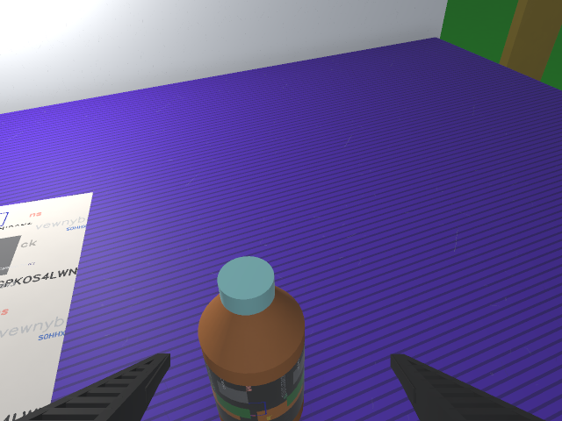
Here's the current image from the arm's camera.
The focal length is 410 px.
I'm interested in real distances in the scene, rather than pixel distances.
The spot at <372, 192> and the spot at <294, 136> are 16.6 cm apart.
The distance from the camera to the bottle at <254, 345> comes out to 21.9 cm.
Along the camera's viewing axis, the spot at <317, 287> is 38.5 cm out.
Depth-wise, the spot at <294, 136> exceeds the spot at <306, 180> by 8.6 cm.
The range from the camera to the spot at <372, 192> is 49.5 cm.
The bottle at <254, 345> and the spot at <317, 287> sit about 17.3 cm from each other.
Measured from the camera, the spot at <205, 395> is 30.9 cm away.
As far as I can tell, the spot at <4, 252> is 43.3 cm from the camera.
